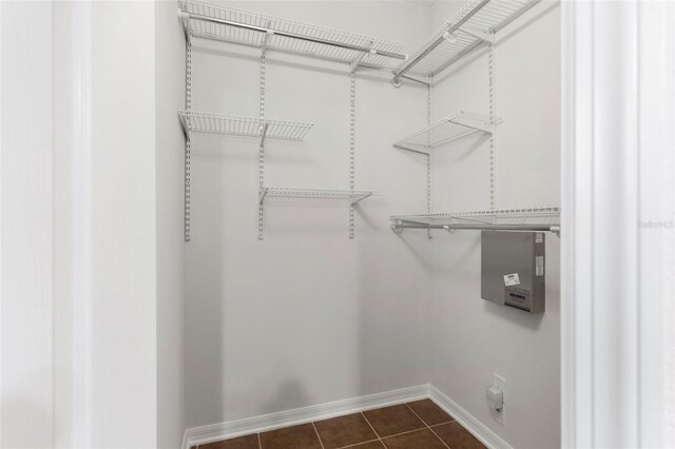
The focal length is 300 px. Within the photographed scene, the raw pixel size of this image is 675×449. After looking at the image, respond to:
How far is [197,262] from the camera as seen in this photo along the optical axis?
5.45 feet

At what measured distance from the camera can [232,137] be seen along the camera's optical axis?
1730mm

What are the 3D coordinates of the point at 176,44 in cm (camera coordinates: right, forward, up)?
(-67, 128, 75)

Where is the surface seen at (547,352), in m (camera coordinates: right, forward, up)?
(0.93, 1.35, -0.57)

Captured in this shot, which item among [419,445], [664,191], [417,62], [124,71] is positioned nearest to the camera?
[664,191]

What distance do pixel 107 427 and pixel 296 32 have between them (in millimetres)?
1940

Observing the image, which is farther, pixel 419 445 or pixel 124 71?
pixel 419 445

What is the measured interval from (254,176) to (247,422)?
4.59 feet

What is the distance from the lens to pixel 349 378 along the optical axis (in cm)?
193

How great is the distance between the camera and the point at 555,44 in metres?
1.31

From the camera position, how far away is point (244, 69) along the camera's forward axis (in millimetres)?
1746

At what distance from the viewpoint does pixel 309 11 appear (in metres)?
1.87

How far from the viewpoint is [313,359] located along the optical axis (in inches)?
73.3

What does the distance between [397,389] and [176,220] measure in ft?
5.63

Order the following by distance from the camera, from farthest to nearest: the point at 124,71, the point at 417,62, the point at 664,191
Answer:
1. the point at 417,62
2. the point at 124,71
3. the point at 664,191

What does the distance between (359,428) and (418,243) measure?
118 cm

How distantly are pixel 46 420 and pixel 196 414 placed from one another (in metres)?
1.37

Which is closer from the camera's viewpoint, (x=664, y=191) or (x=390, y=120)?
(x=664, y=191)

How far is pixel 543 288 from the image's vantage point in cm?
136

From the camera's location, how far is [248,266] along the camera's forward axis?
1.75m

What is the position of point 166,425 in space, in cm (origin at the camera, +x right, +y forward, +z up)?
(-53, 95, -62)

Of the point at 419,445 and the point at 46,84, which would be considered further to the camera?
the point at 419,445

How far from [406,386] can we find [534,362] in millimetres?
906
